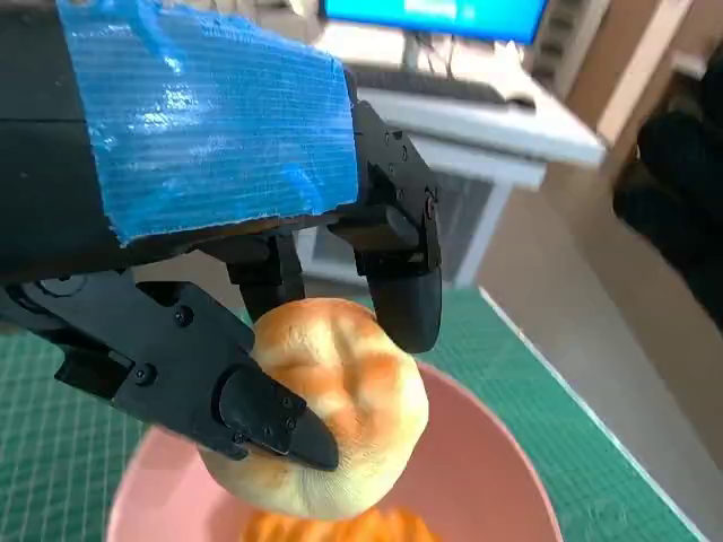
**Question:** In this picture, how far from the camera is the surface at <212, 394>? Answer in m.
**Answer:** around 0.096 m

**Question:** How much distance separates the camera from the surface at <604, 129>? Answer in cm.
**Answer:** around 313.4 cm

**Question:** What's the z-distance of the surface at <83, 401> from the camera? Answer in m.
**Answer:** around 0.313 m

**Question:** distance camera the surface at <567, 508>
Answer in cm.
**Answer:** around 31.5 cm

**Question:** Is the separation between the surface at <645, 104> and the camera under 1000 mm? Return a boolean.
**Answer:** false

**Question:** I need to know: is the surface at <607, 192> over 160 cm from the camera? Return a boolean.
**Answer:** true

